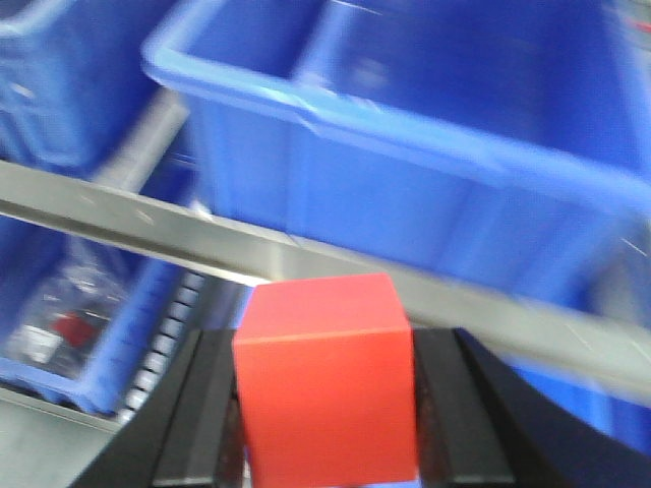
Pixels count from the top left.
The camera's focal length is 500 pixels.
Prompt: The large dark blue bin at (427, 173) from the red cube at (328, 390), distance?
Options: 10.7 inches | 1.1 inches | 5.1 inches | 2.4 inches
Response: 10.7 inches

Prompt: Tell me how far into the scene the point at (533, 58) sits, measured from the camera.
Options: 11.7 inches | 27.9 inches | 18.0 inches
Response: 27.9 inches

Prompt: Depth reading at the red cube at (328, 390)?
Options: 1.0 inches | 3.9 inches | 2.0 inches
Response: 3.9 inches

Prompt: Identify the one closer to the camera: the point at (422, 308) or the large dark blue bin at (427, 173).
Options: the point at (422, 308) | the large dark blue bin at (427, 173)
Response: the large dark blue bin at (427, 173)

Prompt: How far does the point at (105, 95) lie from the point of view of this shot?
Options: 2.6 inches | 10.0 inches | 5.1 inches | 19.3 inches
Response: 19.3 inches

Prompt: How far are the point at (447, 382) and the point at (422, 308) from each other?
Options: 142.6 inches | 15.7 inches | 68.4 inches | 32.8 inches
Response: 15.7 inches

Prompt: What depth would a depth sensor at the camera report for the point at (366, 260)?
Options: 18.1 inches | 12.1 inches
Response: 18.1 inches

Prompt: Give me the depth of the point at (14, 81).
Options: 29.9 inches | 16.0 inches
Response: 16.0 inches

